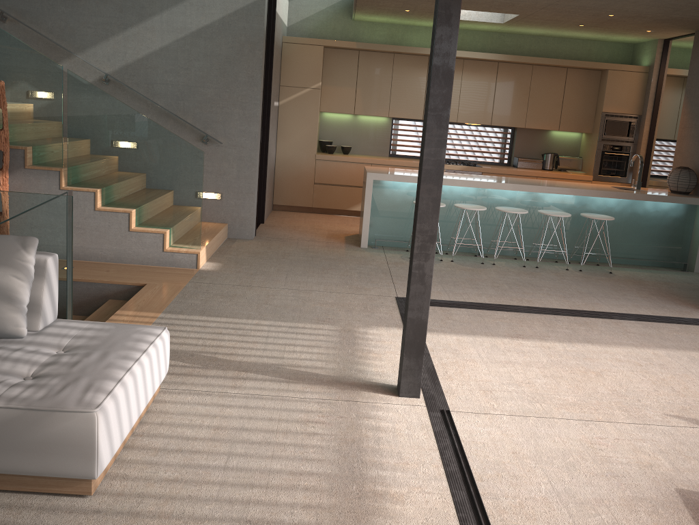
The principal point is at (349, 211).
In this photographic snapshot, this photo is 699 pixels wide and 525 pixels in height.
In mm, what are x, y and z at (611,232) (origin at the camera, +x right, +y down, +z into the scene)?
(3203, 247, 7361)

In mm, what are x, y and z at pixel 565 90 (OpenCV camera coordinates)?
(3272, -1833, 9135)

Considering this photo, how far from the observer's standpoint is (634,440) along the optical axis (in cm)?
326

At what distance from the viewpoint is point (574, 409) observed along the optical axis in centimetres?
355

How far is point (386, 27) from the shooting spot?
933 cm

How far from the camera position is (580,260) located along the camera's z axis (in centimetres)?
741

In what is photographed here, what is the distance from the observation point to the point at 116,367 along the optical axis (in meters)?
2.68

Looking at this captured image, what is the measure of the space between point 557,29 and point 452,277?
4.45 m

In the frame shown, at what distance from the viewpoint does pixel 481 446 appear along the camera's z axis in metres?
3.07

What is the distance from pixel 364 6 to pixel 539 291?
436cm

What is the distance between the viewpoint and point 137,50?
6.76m

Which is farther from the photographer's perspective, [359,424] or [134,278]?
[134,278]

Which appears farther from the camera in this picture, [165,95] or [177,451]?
[165,95]

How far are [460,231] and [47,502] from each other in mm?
5424

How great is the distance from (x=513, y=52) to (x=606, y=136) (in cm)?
191

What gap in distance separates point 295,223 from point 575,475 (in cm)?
581

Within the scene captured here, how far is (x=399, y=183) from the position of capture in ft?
23.7

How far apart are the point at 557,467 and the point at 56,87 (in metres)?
5.10

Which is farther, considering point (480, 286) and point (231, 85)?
point (231, 85)

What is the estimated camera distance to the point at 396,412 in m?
3.31

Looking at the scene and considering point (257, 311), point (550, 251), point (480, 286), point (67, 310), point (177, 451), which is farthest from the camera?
point (550, 251)

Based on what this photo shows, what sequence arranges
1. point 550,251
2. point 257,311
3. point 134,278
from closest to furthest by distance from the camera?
point 257,311
point 134,278
point 550,251

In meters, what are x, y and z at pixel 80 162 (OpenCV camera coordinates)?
(-2.51, -0.46, 5.64)
